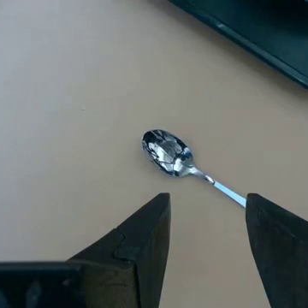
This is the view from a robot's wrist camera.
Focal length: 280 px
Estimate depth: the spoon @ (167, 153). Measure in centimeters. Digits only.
26.0
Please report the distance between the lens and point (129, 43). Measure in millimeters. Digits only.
301
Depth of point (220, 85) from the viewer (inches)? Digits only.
11.4
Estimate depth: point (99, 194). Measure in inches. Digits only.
10.6
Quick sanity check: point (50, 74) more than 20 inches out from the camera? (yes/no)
No.
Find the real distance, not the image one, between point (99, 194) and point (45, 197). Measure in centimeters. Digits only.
5.0
